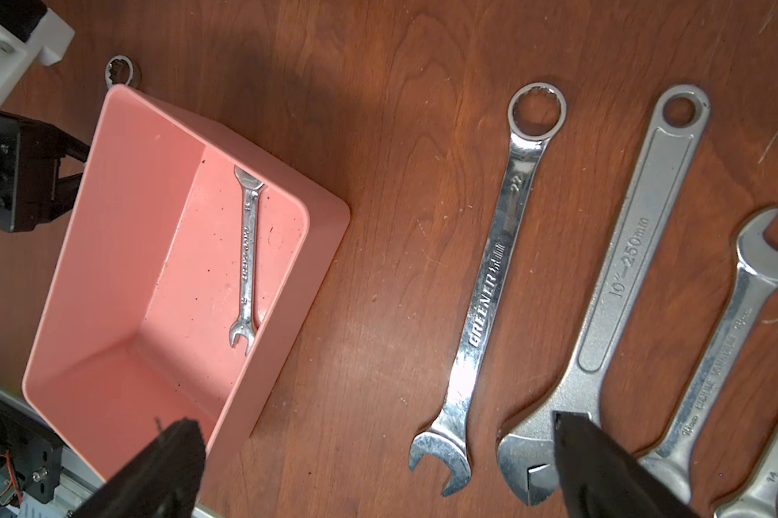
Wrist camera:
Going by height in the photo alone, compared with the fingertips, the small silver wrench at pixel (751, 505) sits lower.
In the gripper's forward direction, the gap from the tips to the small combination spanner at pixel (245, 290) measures 193 millimeters.
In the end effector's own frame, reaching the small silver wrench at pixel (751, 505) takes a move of 199 millimeters right, 135 millimeters down and 65 millimeters forward.
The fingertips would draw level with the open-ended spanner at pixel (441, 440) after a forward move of 115 millimeters.
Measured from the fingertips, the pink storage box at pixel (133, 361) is 346 millimeters away.
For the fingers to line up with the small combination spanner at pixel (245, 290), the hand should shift 117 millimeters left.
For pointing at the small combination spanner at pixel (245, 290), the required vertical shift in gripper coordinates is down.
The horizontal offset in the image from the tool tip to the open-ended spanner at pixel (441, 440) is 35 millimeters right.
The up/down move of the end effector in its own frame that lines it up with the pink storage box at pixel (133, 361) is 169 millimeters down.
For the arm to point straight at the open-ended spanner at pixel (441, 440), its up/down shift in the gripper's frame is 155 millimeters down.
